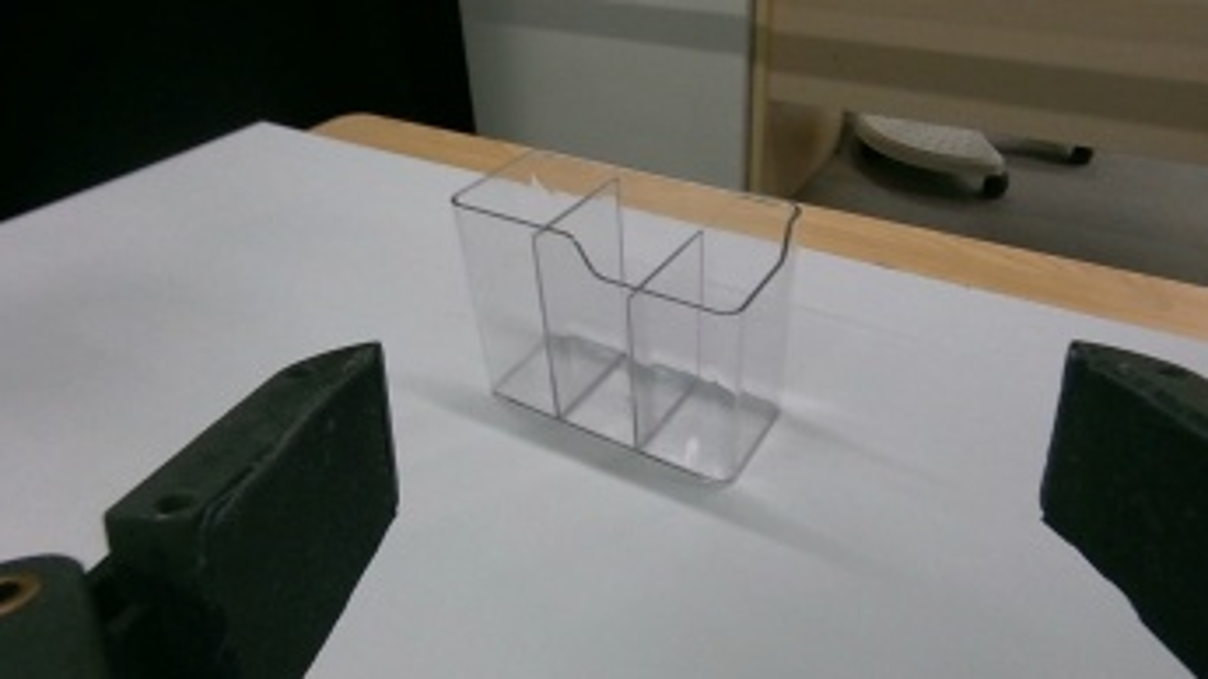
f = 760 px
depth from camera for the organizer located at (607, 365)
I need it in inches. 11.8 inches.
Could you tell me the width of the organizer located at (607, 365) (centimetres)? 13.0 centimetres.
